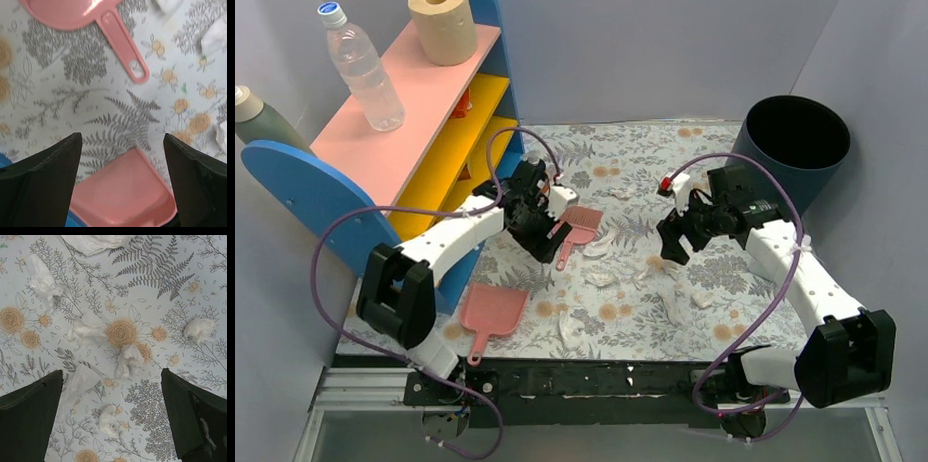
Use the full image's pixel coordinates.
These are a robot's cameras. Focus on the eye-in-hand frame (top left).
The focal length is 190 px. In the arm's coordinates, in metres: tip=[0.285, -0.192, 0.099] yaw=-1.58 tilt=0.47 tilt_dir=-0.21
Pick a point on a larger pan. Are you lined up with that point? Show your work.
Larger pan: at (123, 189)
Where the gripper would land: (116, 103)
Gap right in the image ≈ 0.008 m
Gap up in the image ≈ -0.144 m
Image right, in the arm's axes = (cos(yaw), sin(yaw)) = (cos(-1.58), sin(-1.58)) = (-0.009, -1.000)
Image up, in the arm's axes = (-sin(yaw), cos(yaw)) = (1.000, -0.009)
Move = gap right · image right + gap up · image up = 0.008 · (-0.009, -1.000) + (-0.144) · (1.000, -0.009) = (-0.144, -0.007) m
Goal = tip + move = (0.285, -0.192) + (-0.144, -0.007) = (0.141, -0.199) m
Length of the move = √((-0.144)² + (-0.007)²) = 0.144 m
Lined up (within 0.02 m)? 0.144 ≥ 0.02, so no
